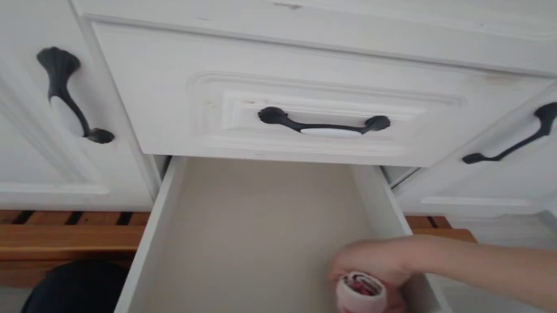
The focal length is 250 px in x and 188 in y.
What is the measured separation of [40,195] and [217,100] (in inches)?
15.15

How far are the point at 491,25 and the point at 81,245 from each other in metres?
0.669

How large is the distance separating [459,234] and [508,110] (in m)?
0.490

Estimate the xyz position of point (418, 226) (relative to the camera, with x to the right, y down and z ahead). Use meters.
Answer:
(0.339, 0.218, 0.659)

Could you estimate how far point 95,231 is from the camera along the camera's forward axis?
0.505m

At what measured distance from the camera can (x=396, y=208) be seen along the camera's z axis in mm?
428

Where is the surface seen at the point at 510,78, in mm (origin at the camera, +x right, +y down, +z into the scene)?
(208, -93, 215)

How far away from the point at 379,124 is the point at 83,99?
0.285 meters

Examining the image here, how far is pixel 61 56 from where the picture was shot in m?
0.167

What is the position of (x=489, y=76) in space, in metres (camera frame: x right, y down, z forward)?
(0.187, -0.094, 0.212)

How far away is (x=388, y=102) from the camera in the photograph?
0.244 m

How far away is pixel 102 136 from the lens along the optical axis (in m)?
0.262

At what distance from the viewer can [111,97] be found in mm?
217

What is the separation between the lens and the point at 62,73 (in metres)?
0.174

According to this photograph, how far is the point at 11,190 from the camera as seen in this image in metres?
0.377

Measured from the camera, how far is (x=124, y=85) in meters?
0.203
